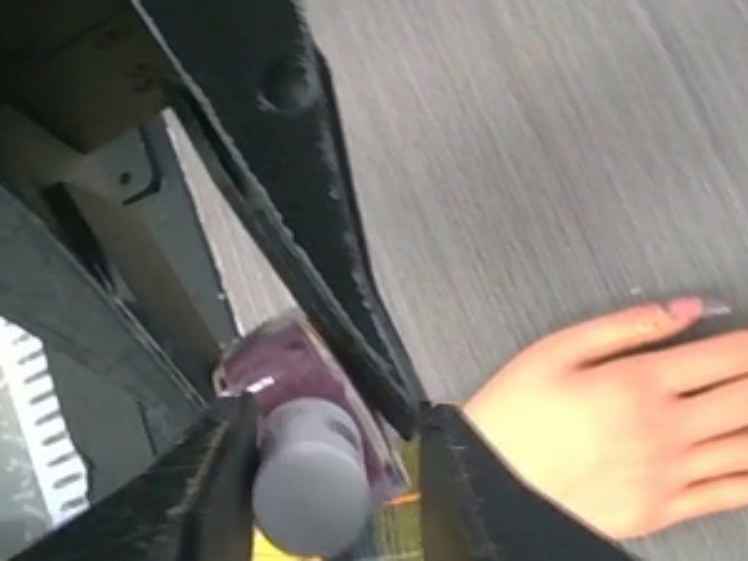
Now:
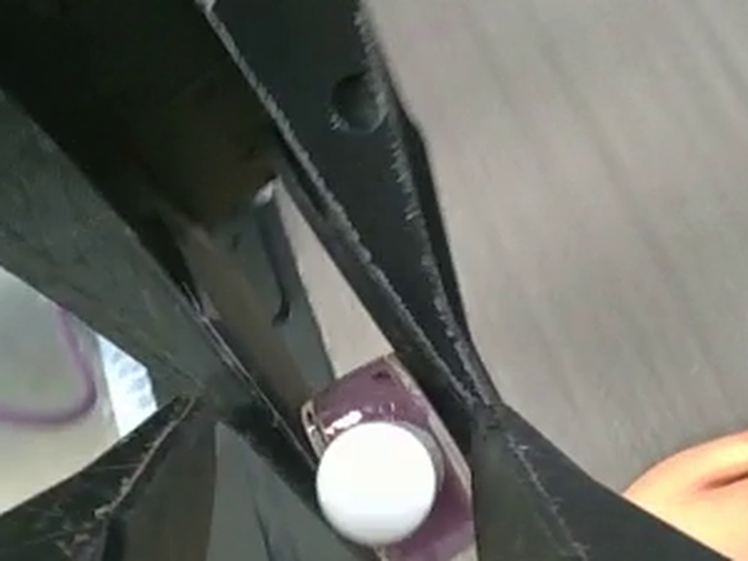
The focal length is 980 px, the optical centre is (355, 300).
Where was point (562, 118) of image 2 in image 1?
out of view
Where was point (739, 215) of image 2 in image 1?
[620, 93]
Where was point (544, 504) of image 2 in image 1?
on the gripper
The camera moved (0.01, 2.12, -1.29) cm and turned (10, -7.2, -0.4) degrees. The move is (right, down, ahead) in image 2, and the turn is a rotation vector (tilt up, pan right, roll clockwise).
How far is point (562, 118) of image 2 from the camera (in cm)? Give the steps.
Same point in image 1: out of view, so can't triangulate
Depth by eye ≈ 46.6 cm
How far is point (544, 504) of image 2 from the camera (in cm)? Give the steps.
Same point in image 1: it moves with the camera, so can't triangulate
Depth by eye ≈ 9.7 cm
